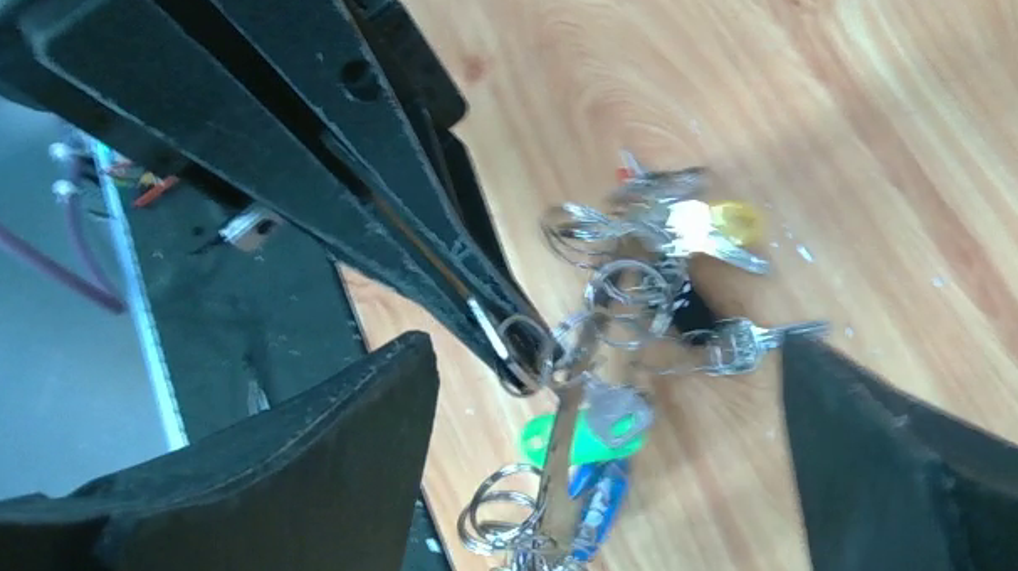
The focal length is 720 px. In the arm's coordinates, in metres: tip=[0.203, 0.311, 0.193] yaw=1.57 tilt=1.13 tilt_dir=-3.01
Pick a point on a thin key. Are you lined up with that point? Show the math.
Thin key: pixel (741, 341)
Spot straight below the gripper: (710, 394)
Offset right in the picture: about 0.015 m
Offset up in the picture: about 0.022 m
Picture right, in the arm's axes = (cos(yaw), sin(yaw)) = (cos(1.57), sin(1.57)) = (0.001, 1.000)
Picture up, in the arm's axes = (-sin(yaw), cos(yaw)) = (-1.000, 0.001)
Move = offset right * picture right + offset up * picture up = 0.015 * (0.001, 1.000) + 0.022 * (-1.000, 0.001) = (-0.022, 0.015) m
Goal = tip + move = (0.203, 0.311) + (-0.022, 0.015) = (0.181, 0.326) m
Distance to move = sqrt((-0.022)^2 + 0.015^2) = 0.027 m
Lined up (within 0.02 m)? 0.027 >= 0.02, so no
